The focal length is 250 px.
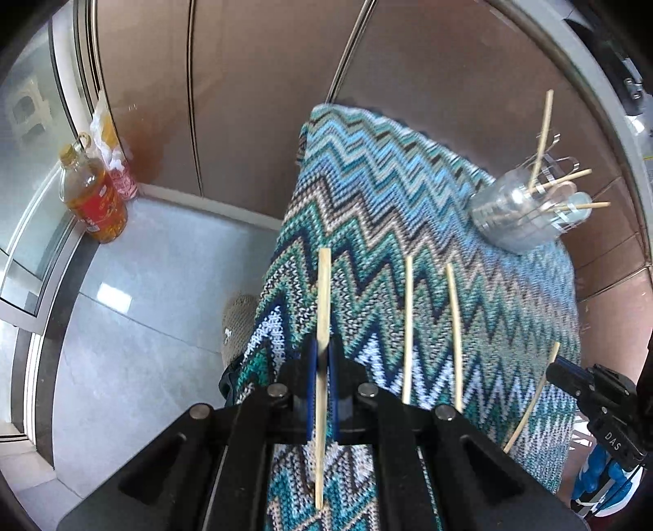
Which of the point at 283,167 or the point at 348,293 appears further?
the point at 283,167

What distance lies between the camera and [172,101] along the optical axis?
1.087 ft

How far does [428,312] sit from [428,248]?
0.068 metres

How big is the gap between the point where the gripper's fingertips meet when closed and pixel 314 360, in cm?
3.2

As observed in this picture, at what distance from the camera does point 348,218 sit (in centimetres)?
22.3

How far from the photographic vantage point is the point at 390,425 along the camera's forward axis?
0.200 ft

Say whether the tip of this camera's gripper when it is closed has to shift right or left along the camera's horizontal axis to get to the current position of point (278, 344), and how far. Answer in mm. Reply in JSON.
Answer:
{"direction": "left", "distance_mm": 31}

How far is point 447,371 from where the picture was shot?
0.649ft

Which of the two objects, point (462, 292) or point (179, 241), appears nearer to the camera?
point (462, 292)

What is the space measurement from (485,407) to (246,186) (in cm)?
60.7

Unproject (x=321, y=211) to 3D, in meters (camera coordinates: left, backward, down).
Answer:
(0.002, -0.215, -0.055)

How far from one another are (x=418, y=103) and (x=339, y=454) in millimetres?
434

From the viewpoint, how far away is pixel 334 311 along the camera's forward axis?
0.192 m

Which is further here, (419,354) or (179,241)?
(179,241)

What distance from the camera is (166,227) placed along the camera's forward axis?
63.8 centimetres

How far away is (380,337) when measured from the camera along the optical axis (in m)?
0.194

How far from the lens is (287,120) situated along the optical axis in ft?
1.210

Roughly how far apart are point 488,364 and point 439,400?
0.080 metres

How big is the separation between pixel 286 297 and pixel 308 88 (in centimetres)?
32.7

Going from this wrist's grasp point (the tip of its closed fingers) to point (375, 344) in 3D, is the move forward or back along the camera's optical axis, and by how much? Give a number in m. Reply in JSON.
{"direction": "forward", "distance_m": 0.060}

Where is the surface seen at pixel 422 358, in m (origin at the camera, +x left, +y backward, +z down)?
(-0.086, -0.197, 0.072)

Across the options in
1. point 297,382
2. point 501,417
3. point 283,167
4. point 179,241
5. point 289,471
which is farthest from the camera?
point 179,241

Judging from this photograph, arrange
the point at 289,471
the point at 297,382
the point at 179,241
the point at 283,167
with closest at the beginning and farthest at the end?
1. the point at 297,382
2. the point at 289,471
3. the point at 283,167
4. the point at 179,241

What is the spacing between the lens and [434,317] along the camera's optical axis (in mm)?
215

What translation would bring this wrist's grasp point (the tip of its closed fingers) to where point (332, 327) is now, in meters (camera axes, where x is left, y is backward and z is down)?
(-0.007, -0.056, 0.005)

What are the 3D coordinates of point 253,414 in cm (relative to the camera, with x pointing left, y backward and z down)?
(2.2, -6.7, 4.3)

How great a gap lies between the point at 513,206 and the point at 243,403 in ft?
1.032
